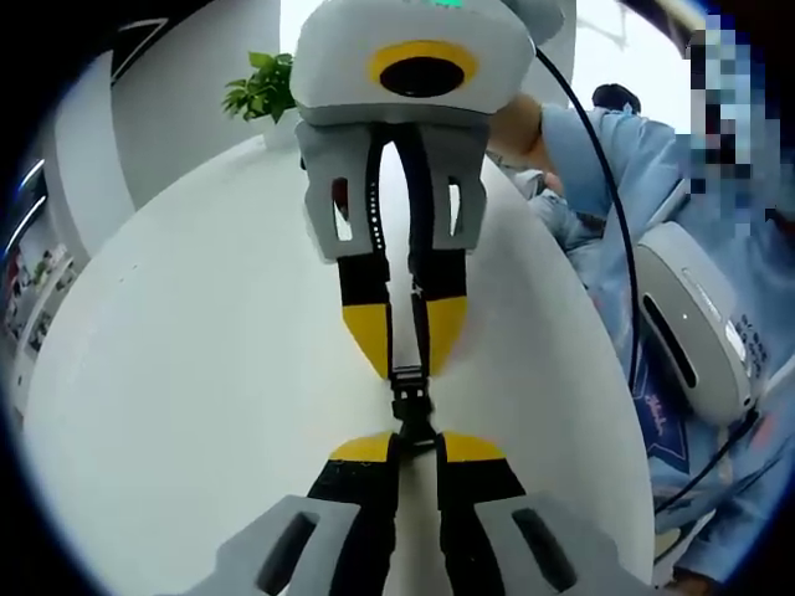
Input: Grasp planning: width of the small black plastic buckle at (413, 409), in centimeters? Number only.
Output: 2.1
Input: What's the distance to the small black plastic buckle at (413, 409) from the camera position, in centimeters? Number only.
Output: 12.9
